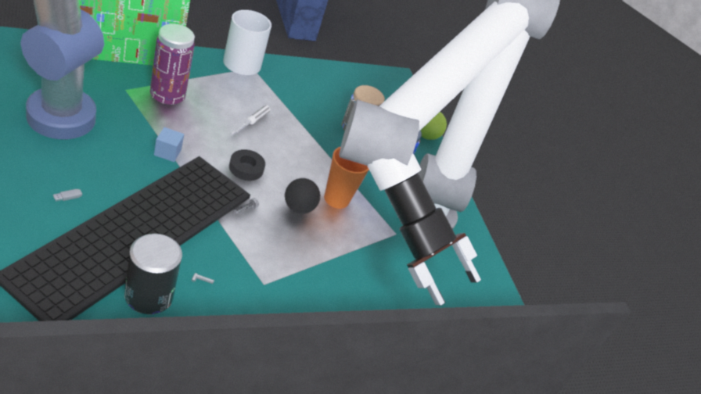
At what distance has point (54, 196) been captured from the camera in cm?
121.5

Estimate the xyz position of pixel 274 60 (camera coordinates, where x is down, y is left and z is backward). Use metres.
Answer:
(-0.317, 0.177, -1.694)

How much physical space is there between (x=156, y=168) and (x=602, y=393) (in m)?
1.518

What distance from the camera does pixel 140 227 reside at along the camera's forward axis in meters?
1.207

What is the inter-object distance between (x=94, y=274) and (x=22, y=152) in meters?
0.309

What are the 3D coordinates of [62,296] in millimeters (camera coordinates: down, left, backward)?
(147, 423, -1074)

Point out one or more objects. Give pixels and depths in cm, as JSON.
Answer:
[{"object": "ball", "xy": [302, 195], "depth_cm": 131.6}, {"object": "keyboard", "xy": [109, 238], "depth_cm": 117.2}, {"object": "cube", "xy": [169, 144], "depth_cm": 133.7}]

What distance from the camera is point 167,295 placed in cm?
109.7

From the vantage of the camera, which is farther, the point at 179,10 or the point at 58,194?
the point at 179,10

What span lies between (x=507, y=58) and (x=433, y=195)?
0.283 metres

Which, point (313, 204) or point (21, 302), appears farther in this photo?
point (313, 204)

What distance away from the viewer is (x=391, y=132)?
1.032 m

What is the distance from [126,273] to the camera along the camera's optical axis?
1139 mm

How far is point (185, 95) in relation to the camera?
4.869 feet

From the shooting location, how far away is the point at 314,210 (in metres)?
1.379

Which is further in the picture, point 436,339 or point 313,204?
point 313,204

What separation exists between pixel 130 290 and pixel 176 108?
1.646ft

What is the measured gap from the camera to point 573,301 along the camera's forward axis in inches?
94.91
